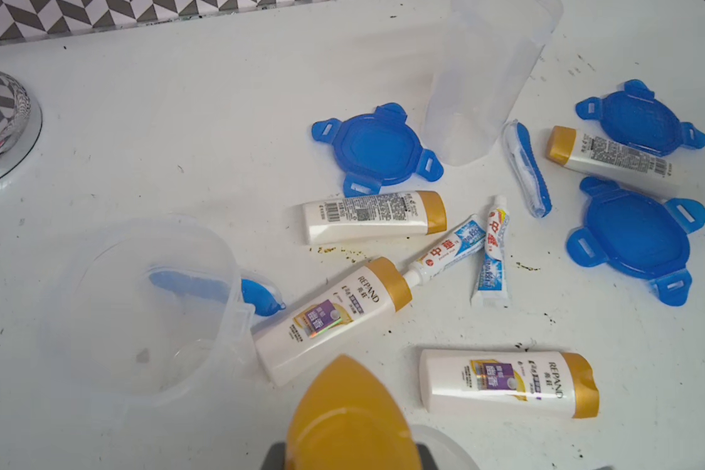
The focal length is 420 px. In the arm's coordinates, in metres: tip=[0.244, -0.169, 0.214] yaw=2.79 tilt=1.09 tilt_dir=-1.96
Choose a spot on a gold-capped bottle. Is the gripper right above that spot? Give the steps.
Gold-capped bottle: at (344, 402)
Spot straight below the gripper: (330, 458)
Error right in the image ≈ 0.001 m
Error up in the image ≈ 0.007 m
Image right, in the arm's axes = (cos(yaw), sin(yaw)) = (cos(2.79), sin(2.79)) = (-0.939, 0.344)
Image up, in the arm's axes = (-sin(yaw), cos(yaw)) = (-0.344, -0.939)
Move = error right × image right + error up × image up = 0.001 × (-0.939, 0.344) + 0.007 × (-0.344, -0.939) = (-0.003, -0.006) m
Goal = tip + move = (0.244, -0.169) + (-0.003, -0.006) = (0.241, -0.175) m
Length of the move = √((-0.003)² + (-0.006)²) = 0.007 m
Lined up (within 0.02 m)? 0.007 < 0.02, so yes
